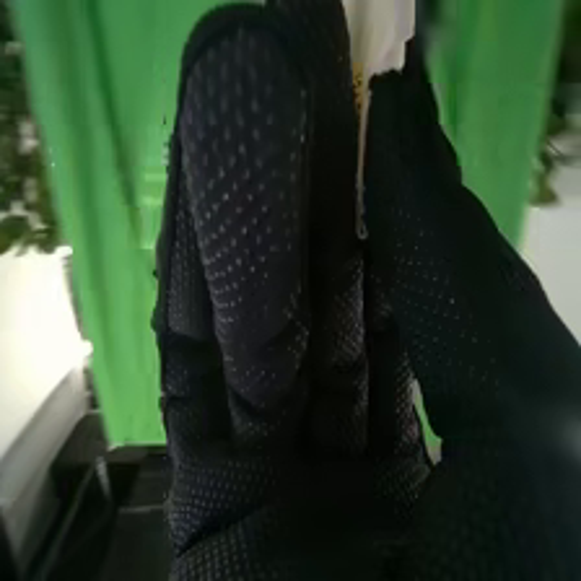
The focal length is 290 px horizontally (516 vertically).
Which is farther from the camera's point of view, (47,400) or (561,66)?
(47,400)

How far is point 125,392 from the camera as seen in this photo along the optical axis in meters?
1.353

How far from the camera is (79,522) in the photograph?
8.347ft

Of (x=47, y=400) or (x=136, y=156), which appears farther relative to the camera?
(x=47, y=400)

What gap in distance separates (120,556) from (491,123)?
9.886ft

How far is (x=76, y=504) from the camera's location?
2.614 metres

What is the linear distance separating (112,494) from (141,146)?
2340mm

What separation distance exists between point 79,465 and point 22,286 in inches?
39.81

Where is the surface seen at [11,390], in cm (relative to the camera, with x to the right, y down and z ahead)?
(-236.3, 48.0, 244.1)

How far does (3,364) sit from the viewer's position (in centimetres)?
238.0

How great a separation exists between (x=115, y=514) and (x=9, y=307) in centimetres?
130.8

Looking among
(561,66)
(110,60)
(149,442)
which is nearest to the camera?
(110,60)

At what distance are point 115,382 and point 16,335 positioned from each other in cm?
190.2

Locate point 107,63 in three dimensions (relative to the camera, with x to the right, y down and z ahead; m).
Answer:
(-0.696, -0.475, 1.088)

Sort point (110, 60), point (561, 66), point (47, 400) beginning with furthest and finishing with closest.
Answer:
1. point (47, 400)
2. point (561, 66)
3. point (110, 60)

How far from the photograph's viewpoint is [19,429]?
2512 millimetres

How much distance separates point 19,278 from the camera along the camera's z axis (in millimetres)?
2458

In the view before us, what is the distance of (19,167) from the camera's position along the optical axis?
2279 mm

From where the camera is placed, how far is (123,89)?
110.2 centimetres

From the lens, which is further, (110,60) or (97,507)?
(97,507)

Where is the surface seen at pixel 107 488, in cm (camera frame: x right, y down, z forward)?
(-173.0, 105.0, 270.5)

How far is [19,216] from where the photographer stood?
2.306m

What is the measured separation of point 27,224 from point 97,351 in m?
1.709
